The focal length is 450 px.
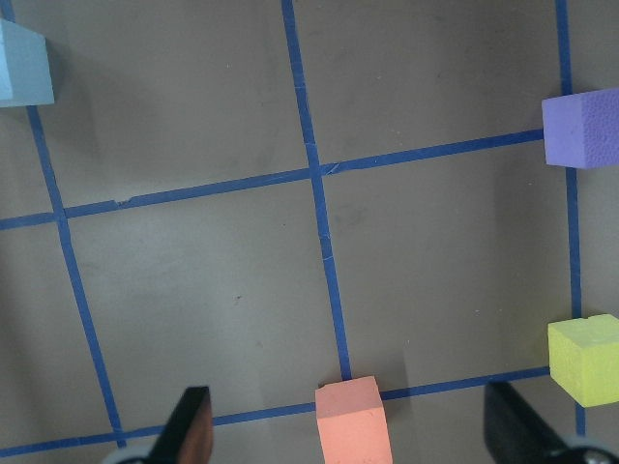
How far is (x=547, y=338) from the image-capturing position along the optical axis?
0.449 m

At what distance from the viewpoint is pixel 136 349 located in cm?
44.9

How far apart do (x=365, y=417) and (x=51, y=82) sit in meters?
0.408

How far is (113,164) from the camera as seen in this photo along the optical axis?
0.414m

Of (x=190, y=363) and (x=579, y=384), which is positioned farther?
(x=190, y=363)

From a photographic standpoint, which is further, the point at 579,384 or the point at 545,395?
the point at 545,395

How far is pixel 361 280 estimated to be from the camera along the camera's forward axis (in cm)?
43.7

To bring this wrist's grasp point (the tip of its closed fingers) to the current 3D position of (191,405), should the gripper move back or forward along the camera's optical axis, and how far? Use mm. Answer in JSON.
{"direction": "back", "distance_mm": 29}

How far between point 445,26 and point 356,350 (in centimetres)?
31.2

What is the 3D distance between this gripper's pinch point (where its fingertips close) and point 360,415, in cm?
26.0

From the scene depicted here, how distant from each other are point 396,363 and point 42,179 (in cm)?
38.4

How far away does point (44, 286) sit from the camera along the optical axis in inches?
17.18

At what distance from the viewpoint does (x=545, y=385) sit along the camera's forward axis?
1.507 ft

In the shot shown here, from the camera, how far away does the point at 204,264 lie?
43.3 cm

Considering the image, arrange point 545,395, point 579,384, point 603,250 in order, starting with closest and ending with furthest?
1. point 579,384
2. point 603,250
3. point 545,395

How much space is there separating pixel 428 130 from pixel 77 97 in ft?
1.042

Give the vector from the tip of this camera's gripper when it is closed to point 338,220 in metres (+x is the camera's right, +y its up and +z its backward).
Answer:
(0.014, 0.070, -0.264)

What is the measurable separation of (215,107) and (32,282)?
24.7 centimetres

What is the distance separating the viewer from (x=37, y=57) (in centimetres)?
37.7

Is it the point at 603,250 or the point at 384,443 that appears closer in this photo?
the point at 384,443

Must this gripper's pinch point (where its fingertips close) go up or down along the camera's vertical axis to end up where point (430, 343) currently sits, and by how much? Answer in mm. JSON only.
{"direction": "down", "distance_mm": 53}

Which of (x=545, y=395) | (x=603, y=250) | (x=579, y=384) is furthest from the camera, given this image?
(x=545, y=395)

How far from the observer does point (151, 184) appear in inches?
16.43

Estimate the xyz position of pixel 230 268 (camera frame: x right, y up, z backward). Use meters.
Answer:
(-0.077, -0.033, -0.433)

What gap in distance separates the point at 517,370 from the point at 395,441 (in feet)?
0.479

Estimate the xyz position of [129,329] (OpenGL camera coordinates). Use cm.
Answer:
(-18.0, -9.5, -44.5)

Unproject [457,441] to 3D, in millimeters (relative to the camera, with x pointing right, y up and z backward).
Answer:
(155, -219, -472)
